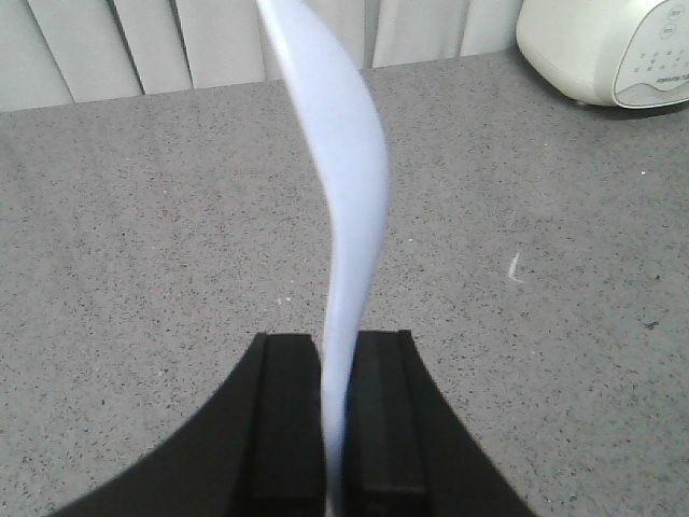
Operator: ok so the point at [234, 464] and the point at [115, 234], which one is further away from the camera in this shot
Answer in a sentence.
Robot: Between the point at [115, 234] and the point at [234, 464], the one that lies farther from the camera is the point at [115, 234].
Operator: ok so the point at [559, 285] and the point at [268, 373], which one is further away from the camera in this shot
Answer in a sentence.
Robot: Between the point at [268, 373] and the point at [559, 285], the one that lies farther from the camera is the point at [559, 285].
Operator: ok so the point at [27, 299] and the point at [545, 445], which one is further away from the camera in this shot
Answer in a sentence.
Robot: Between the point at [545, 445] and the point at [27, 299], the one that lies farther from the camera is the point at [27, 299].
Operator: I'm wondering how far the point at [559, 285] is from the point at [234, 464]. Report lengths in centimetres. Answer in a sentence.
Robot: The point at [234, 464] and the point at [559, 285] sit about 44.9 cm from each other.
Operator: Compute the norm of the vector from the point at [27, 299] to the point at [115, 234]. Report lengths in centimetres. Answer in a sentence.
Robot: The distance from the point at [27, 299] to the point at [115, 234] is 9.3 cm.
Operator: From the point at [545, 445], how far is the point at [643, 36] (centimetres)? Answer in a sentence.
Robot: The distance of the point at [545, 445] from the point at [643, 36] is about 41.5 cm.
Operator: Please report the distance between the lens and the point at [643, 36]. Report lengths in centimetres. Answer in a sentence.
Robot: The distance from the camera to the point at [643, 36] is 53.4 cm.
